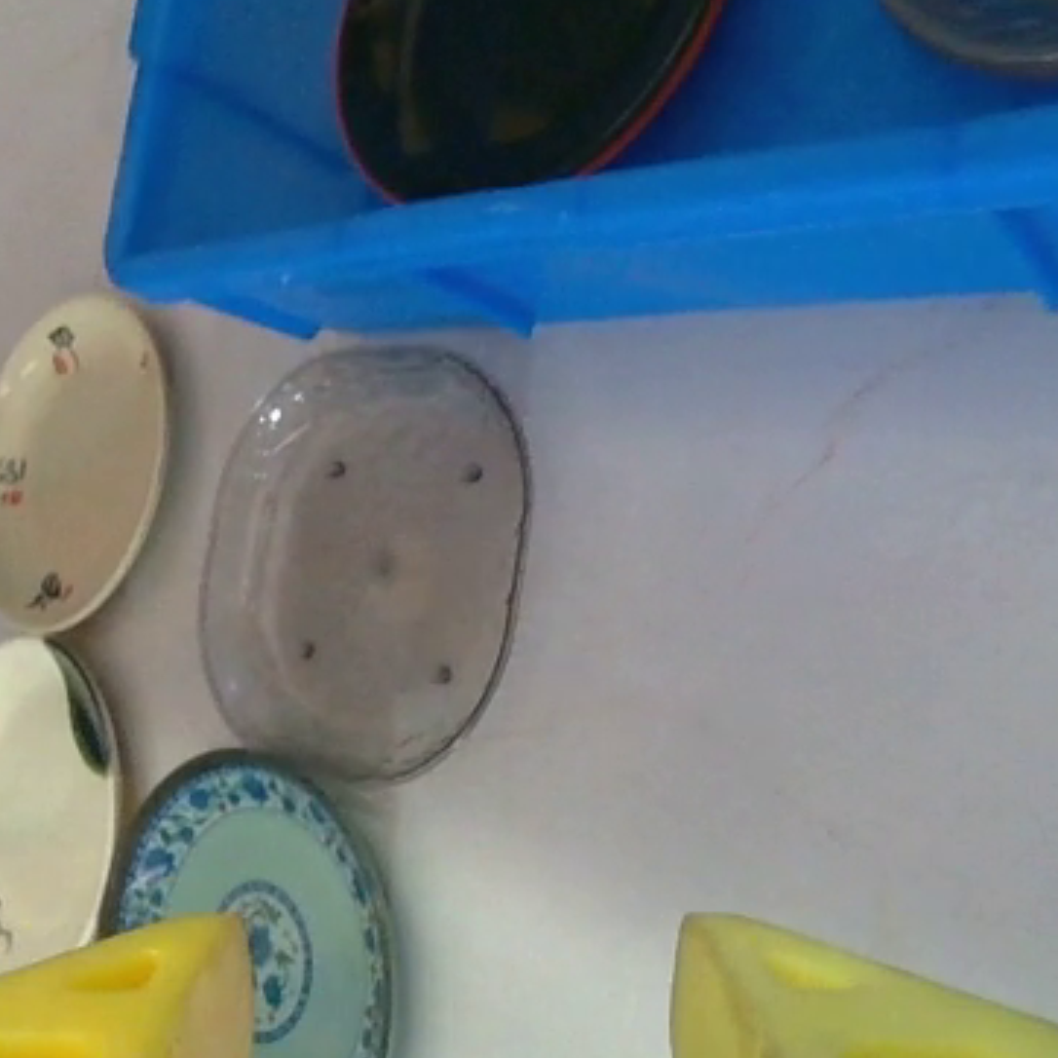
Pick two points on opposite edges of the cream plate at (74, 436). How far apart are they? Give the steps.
Physical span ~ 15.2 cm
Edges: (40, 631), (96, 297)
Span in the image = sqrt((96 - 40)**2 + (631 - 297)**2) = 339 px
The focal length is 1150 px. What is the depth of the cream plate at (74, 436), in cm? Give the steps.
Depth = focal length * physical span / span in the image = 1150 * 15.2 / 339 = 51.6 cm
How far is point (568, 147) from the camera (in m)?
0.332
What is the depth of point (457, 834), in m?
0.358
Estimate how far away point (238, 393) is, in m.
0.459
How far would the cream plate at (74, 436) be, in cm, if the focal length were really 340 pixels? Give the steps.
Depth = focal length * physical span / span in the image = 340 * 15.2 / 339 = 15.2 cm
